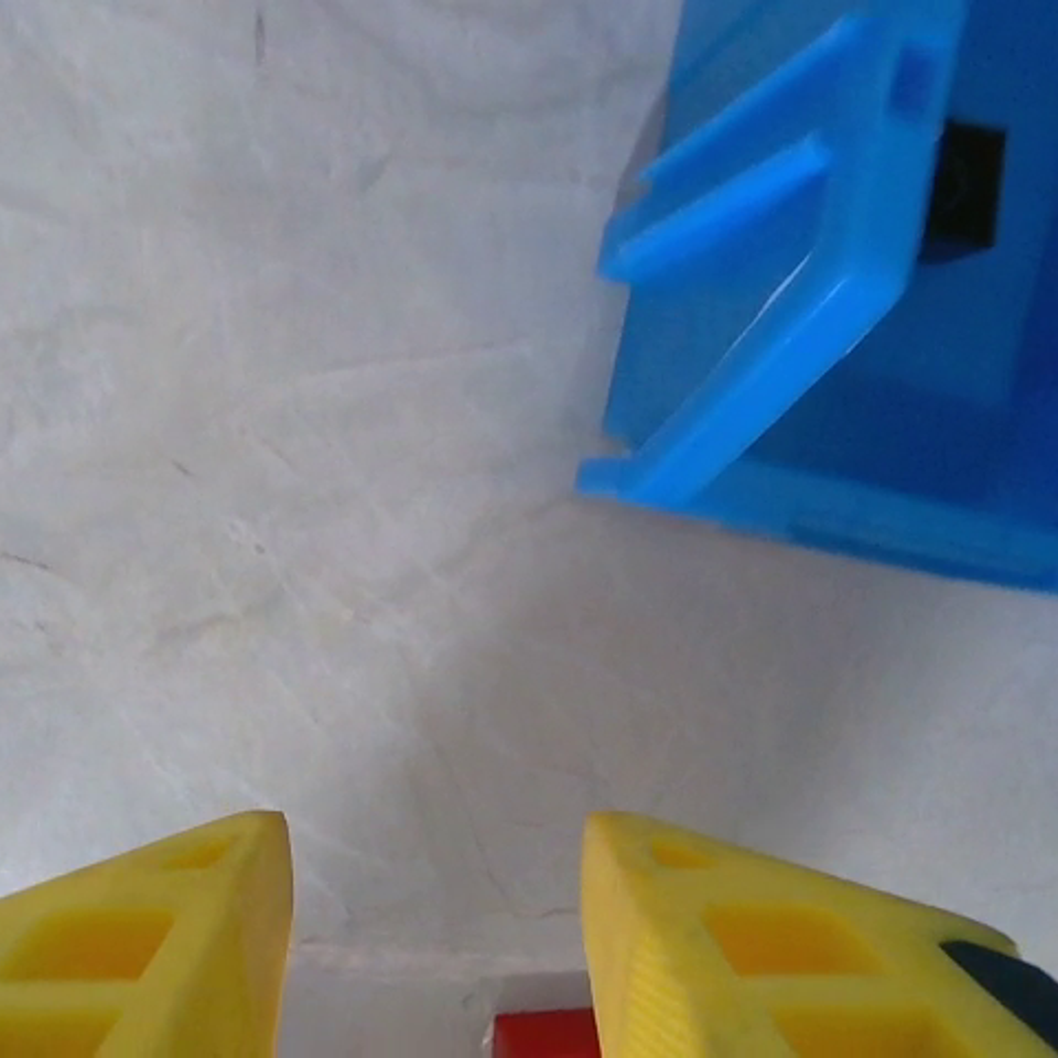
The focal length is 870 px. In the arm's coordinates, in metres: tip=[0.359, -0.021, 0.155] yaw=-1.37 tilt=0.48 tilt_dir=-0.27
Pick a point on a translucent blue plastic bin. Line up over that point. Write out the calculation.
Translucent blue plastic bin: pixel (854, 380)
Where the gripper would land: (310, 651)
Gap right in the picture: about 0.157 m
Gap up in the picture: about 0.074 m
Picture right, in the arm's axes = (cos(yaw), sin(yaw)) = (cos(-1.37), sin(-1.37)) = (0.199, -0.980)
Picture up, in the arm's axes = (-sin(yaw), cos(yaw)) = (0.980, 0.199)
Move = gap right * picture right + gap up * picture up = 0.157 * (0.199, -0.980) + 0.074 * (0.980, 0.199) = (0.104, -0.139) m
Target = tip + move = (0.359, -0.021) + (0.104, -0.139) = (0.463, -0.160) m
Distance to move = sqrt(0.104^2 + (-0.139)^2) = 0.174 m
Lined up already (within 0.02 m)? 0.174 >= 0.02, so no
